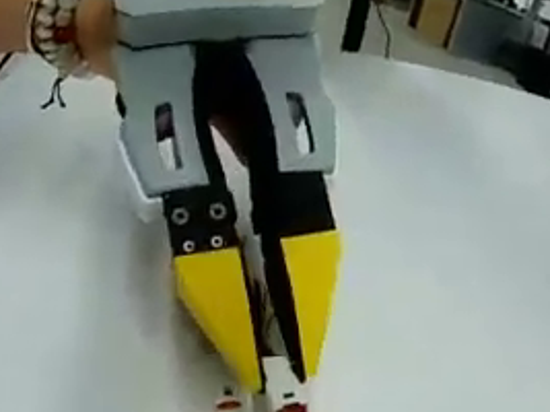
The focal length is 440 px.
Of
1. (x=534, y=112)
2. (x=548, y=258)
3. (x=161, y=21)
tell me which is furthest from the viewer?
(x=534, y=112)

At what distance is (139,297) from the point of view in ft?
0.639

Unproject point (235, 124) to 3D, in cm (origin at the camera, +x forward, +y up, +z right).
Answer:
(17.9, 3.4, -1.6)

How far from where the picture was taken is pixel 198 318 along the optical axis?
132 mm

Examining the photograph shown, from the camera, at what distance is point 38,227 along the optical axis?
0.730 feet

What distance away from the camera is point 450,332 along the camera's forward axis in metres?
0.205

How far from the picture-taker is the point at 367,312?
209 mm

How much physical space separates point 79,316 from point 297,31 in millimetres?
154

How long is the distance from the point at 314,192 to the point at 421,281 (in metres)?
0.120

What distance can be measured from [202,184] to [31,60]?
17.61 inches

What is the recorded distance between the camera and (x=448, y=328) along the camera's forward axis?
0.679 ft

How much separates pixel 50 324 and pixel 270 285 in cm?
10.7

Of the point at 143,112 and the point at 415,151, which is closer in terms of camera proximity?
the point at 143,112

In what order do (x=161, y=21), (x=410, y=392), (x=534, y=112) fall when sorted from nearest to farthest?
(x=161, y=21)
(x=410, y=392)
(x=534, y=112)

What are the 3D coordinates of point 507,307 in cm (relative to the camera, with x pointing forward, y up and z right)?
(22.7, -5.7, 13.8)

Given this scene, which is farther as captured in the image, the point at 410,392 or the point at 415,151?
the point at 415,151

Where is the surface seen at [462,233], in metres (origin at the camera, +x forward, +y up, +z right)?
(0.281, -0.017, 0.129)

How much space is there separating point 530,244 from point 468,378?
0.502 ft

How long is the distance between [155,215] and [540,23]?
5456mm

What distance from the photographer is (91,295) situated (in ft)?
0.627

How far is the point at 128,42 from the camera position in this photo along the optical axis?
0.481 ft

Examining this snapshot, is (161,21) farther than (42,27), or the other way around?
(42,27)

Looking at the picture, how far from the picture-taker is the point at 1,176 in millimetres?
258
